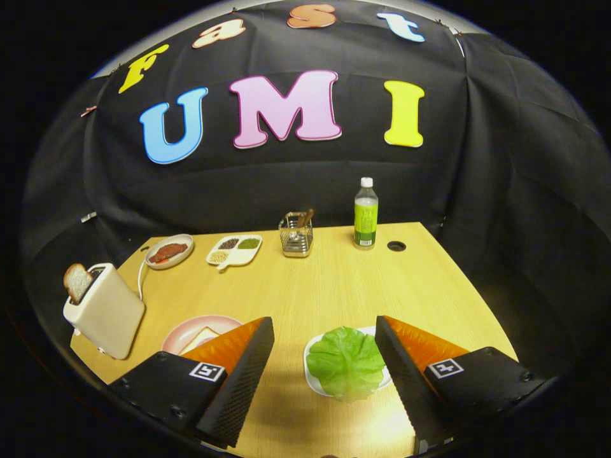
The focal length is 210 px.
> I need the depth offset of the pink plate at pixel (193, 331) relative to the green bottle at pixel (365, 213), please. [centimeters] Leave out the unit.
-19.1
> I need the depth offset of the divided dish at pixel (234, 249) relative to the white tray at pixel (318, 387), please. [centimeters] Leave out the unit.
38.6
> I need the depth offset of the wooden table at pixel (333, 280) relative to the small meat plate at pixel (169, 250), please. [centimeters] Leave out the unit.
-17.5
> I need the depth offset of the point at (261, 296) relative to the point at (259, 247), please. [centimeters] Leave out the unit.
-18.3
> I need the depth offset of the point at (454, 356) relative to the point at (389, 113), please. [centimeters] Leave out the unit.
-51.7
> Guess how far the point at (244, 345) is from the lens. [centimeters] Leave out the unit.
10.0
